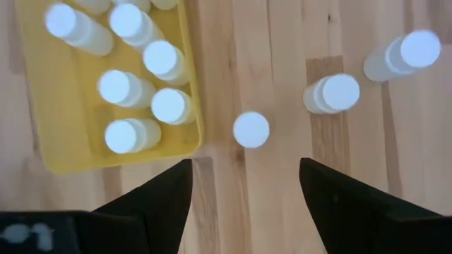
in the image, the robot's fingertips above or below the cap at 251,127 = Below.
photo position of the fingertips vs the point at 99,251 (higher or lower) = Higher.
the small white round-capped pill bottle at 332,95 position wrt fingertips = 92 mm right, 10 mm up, 124 mm forward.
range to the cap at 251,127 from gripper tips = 124 mm.
